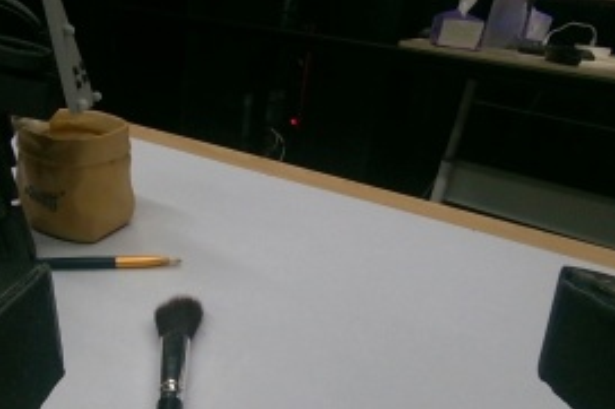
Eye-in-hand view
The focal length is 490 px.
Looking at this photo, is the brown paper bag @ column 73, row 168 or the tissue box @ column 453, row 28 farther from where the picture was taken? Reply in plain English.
the tissue box
